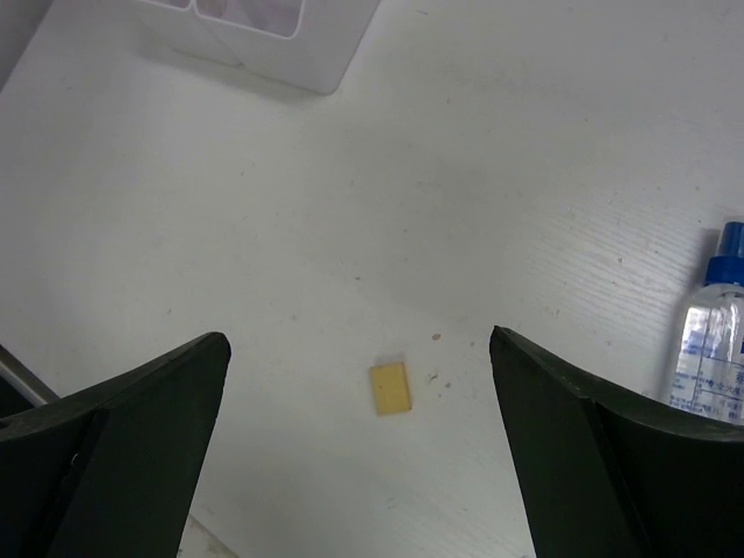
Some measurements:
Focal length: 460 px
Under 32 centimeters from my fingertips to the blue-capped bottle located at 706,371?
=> Yes
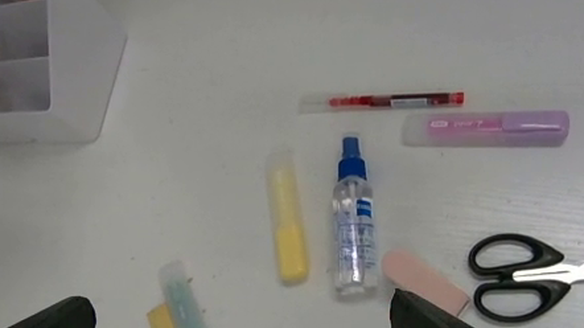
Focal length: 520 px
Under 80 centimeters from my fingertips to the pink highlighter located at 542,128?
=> Yes
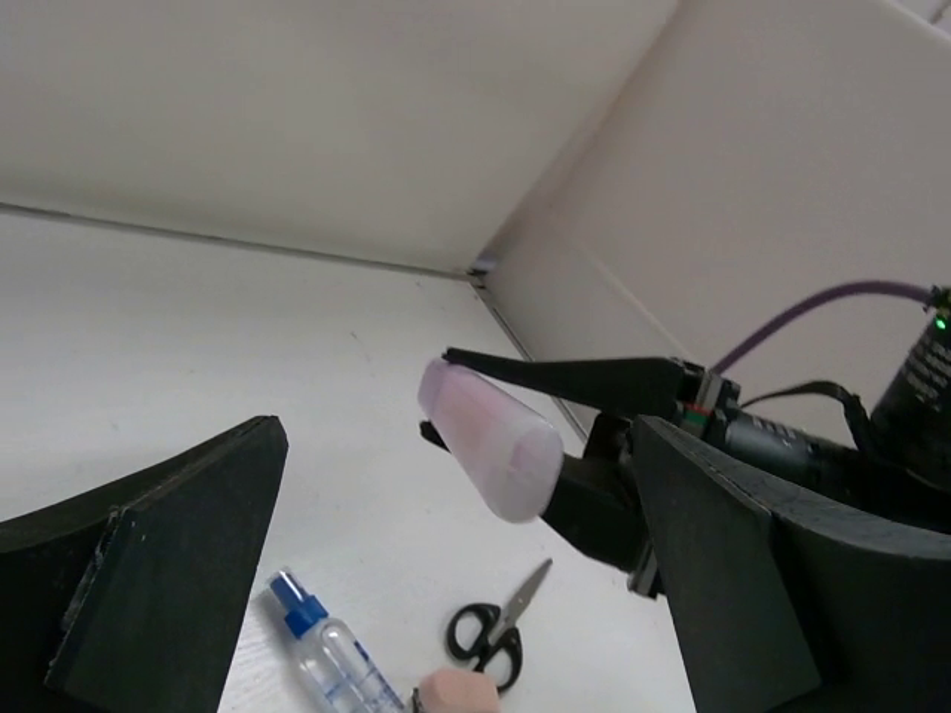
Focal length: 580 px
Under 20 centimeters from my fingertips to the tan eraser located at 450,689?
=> No
